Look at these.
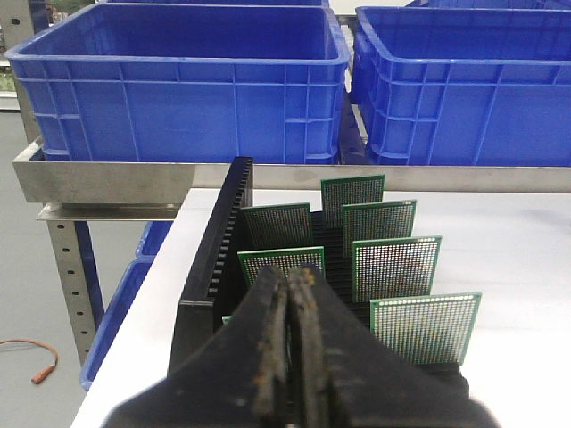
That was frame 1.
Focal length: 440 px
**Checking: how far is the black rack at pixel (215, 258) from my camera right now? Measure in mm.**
290 millimetres

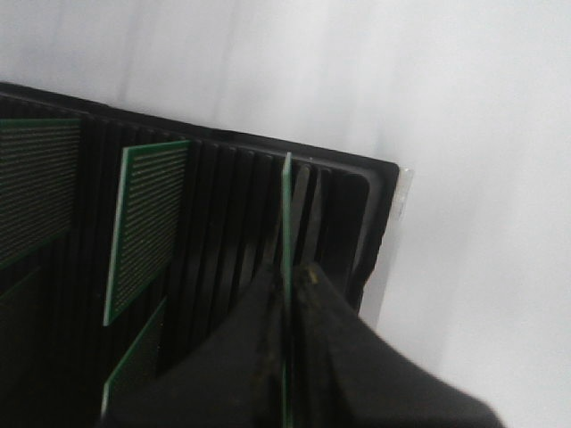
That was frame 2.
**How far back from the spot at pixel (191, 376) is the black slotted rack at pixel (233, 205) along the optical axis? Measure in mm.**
144 millimetres

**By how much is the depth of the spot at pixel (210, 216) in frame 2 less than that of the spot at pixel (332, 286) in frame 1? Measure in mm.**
165 millimetres

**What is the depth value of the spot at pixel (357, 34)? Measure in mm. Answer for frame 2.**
223 millimetres

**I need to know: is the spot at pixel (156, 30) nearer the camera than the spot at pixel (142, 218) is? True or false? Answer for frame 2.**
false

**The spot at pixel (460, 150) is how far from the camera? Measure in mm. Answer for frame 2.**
207 millimetres

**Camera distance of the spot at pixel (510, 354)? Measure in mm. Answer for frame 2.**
201 millimetres

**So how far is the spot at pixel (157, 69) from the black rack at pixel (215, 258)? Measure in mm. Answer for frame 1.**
327 millimetres

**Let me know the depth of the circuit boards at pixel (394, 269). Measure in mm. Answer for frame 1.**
328 millimetres

